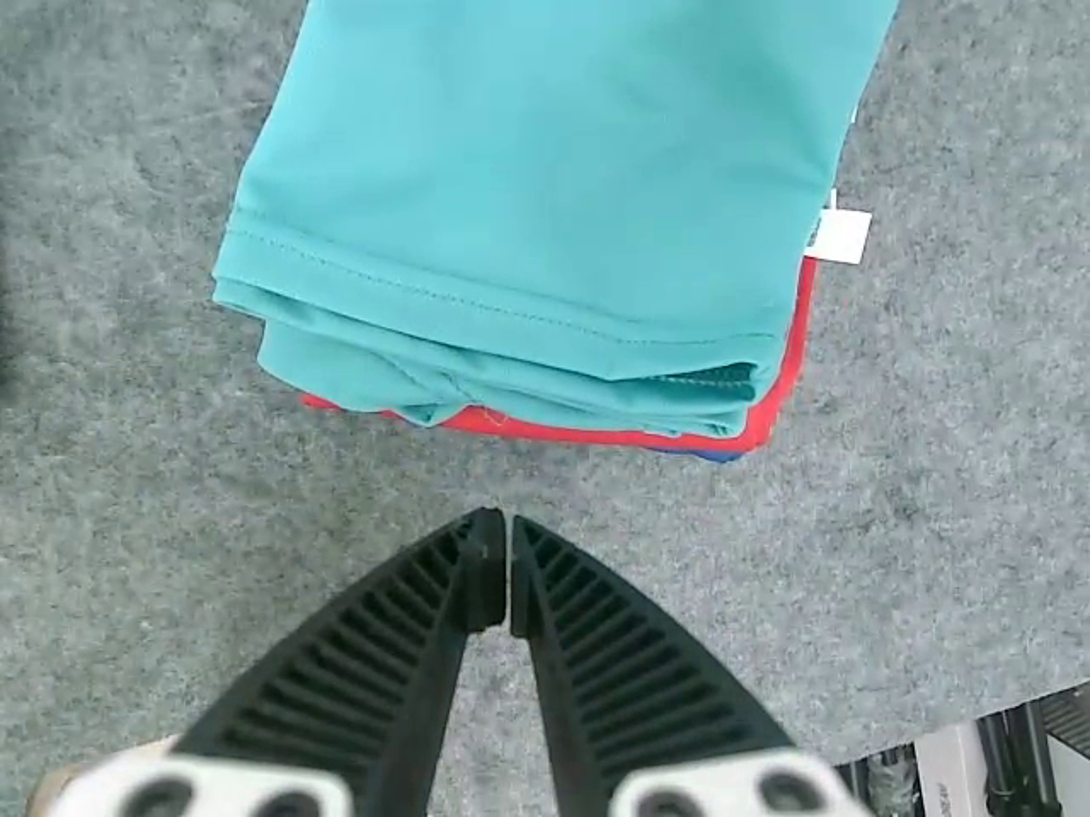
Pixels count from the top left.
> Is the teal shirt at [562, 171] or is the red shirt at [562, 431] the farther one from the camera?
The red shirt.
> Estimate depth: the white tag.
0.19 m.
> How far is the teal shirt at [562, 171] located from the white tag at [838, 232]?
0.07 m.
